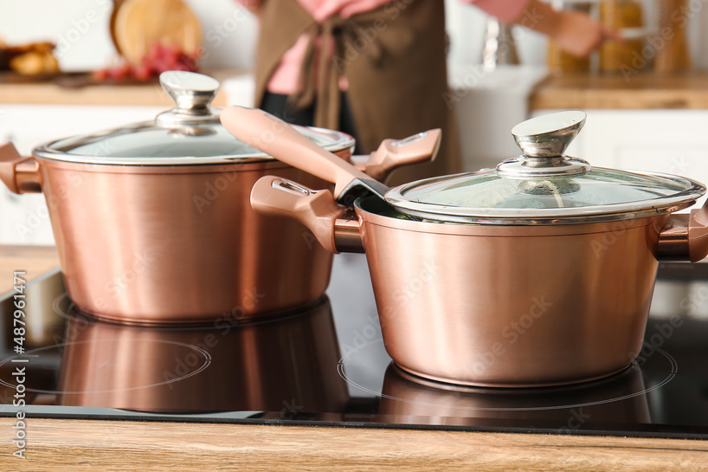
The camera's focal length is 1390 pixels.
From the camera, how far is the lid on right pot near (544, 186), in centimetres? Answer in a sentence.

The estimated depth of the lid on right pot near (544, 186) from the camera is 93.8 cm.

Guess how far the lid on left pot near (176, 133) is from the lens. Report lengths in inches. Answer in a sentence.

The z-distance from the camera to the lid on left pot near (176, 133) is 41.9 in.

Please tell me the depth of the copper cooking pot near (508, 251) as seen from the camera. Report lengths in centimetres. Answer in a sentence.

Seen from the camera, the copper cooking pot near (508, 251) lies at a depth of 91.2 cm.

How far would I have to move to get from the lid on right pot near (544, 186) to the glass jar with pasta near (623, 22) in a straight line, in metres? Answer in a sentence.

The distance separating the lid on right pot near (544, 186) and the glass jar with pasta near (623, 22) is roughly 1.581 m.

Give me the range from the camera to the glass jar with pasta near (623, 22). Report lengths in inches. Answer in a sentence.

From the lens, the glass jar with pasta near (623, 22) is about 97.2 in away.

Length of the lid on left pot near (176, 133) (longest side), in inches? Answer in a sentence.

Physically, the lid on left pot near (176, 133) is about 9.6 in in length.

